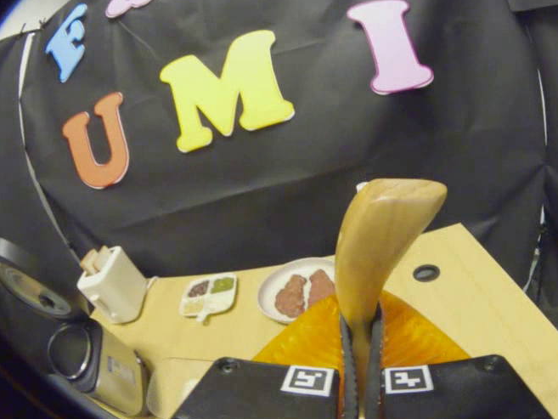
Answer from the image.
What is the depth value of pixel [267, 214] in metres? -> 0.744
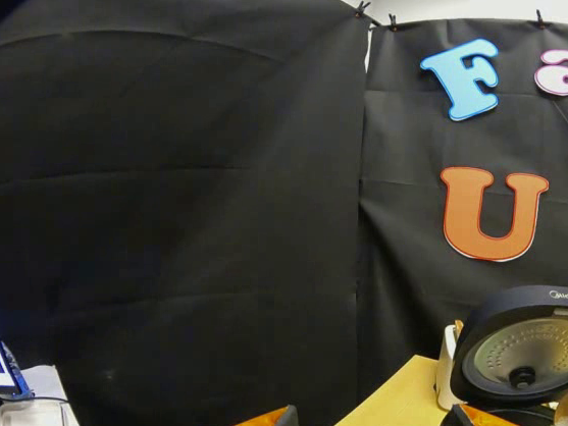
What is the depth value of pixel [130, 309] in metres? -> 0.604
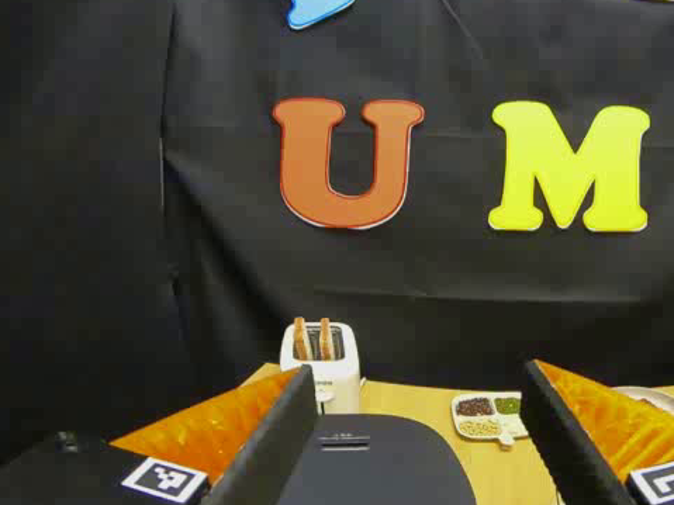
What is the depth value of pixel [221, 324] in metres? -> 1.015
